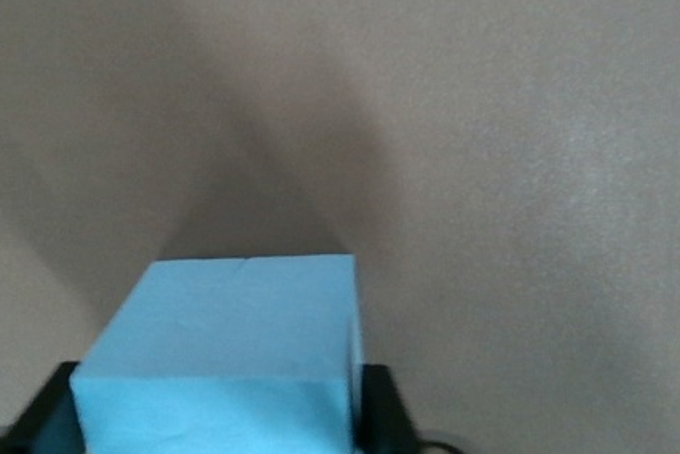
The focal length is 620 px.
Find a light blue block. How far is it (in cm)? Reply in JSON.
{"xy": [216, 390], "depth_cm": 12.4}
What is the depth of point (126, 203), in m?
0.18
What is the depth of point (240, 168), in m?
0.17
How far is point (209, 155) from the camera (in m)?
0.17
